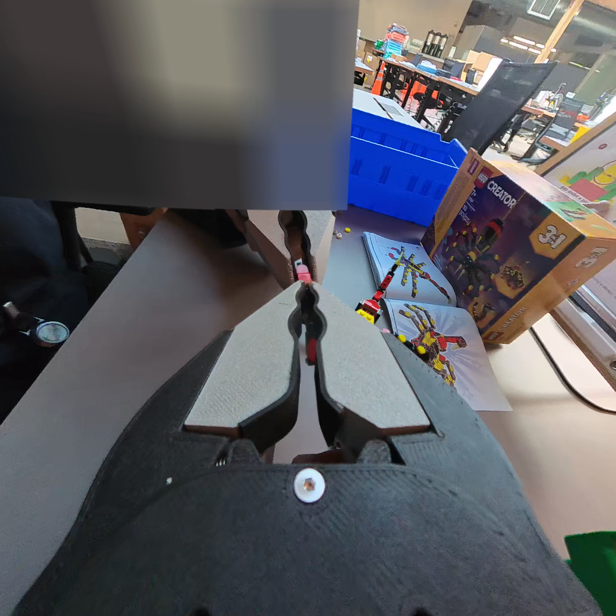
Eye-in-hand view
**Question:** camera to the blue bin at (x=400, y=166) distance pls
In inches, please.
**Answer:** approximately 15.6 inches

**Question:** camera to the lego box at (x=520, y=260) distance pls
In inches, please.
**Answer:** approximately 9.6 inches

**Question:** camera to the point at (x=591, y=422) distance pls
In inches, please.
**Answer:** approximately 10.0 inches

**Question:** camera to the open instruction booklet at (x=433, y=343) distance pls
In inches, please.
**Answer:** approximately 10.8 inches

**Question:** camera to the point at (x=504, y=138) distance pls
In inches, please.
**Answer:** approximately 180.7 inches

